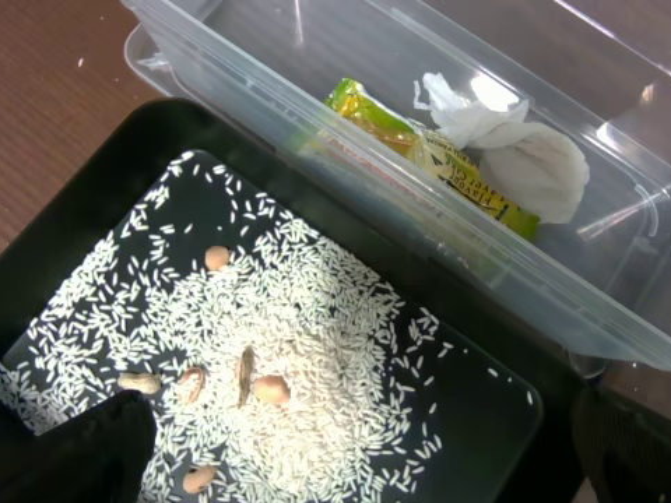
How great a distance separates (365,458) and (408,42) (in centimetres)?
24.4

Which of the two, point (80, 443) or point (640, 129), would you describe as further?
point (640, 129)

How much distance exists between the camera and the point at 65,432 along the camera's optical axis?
7.1cm

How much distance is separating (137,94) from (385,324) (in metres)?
0.200

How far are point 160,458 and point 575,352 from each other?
0.221 meters

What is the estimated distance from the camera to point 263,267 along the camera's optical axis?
25.2 centimetres

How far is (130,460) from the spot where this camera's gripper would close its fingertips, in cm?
4.3

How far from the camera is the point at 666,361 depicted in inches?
5.85

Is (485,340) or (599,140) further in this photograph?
(599,140)

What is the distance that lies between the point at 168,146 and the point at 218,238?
0.059 m

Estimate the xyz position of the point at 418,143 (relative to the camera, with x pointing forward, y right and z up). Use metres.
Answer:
(0.244, 0.045, 0.059)

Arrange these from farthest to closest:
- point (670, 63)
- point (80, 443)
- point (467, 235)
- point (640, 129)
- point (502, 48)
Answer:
1. point (502, 48)
2. point (640, 129)
3. point (670, 63)
4. point (467, 235)
5. point (80, 443)

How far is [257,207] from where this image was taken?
25.9 cm

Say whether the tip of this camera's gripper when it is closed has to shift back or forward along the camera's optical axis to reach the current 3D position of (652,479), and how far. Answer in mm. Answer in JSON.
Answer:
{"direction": "back", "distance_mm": 29}

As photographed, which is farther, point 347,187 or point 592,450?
point 347,187

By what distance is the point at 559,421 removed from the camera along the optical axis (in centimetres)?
22.8

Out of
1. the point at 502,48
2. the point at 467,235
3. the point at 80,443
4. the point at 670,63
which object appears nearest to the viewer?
the point at 80,443

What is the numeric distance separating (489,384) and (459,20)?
0.222m

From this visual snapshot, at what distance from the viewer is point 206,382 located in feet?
0.784

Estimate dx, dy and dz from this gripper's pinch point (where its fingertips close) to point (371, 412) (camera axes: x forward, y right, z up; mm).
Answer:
(140, 15, -50)

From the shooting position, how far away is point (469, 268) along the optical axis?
0.223 metres

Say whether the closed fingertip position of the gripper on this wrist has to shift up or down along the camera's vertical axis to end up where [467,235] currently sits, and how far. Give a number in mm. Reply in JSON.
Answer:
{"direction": "up", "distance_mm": 40}

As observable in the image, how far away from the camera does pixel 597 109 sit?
0.852ft

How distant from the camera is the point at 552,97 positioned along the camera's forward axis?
10.56 inches

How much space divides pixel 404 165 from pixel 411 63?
0.497 feet

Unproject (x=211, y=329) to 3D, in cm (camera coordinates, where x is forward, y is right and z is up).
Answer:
(24.5, -6.6, -4.1)

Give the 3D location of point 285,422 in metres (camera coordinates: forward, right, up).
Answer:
(0.234, -0.025, -0.088)
